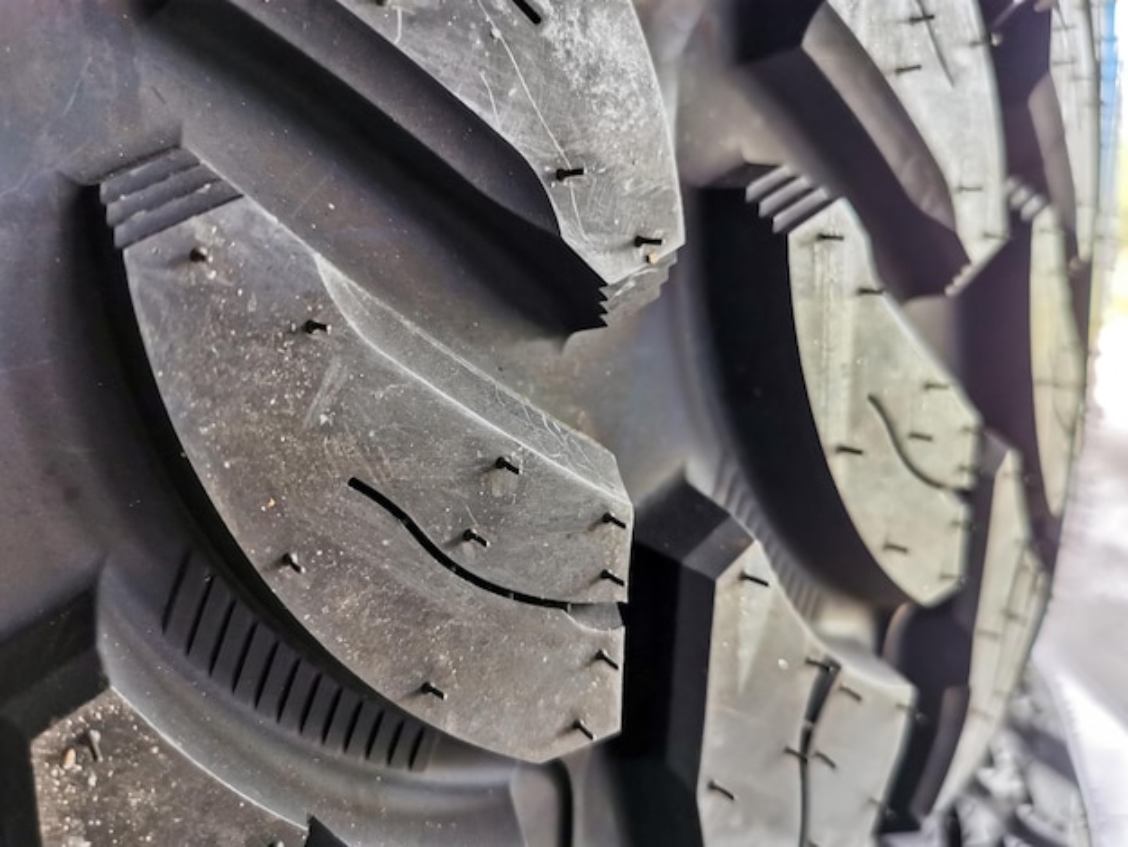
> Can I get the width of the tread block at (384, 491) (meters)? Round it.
The tread block at (384, 491): about 0.06 meters.
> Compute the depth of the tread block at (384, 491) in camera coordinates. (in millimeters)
Maybe 246 millimeters.
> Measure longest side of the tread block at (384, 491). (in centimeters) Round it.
11 centimeters.
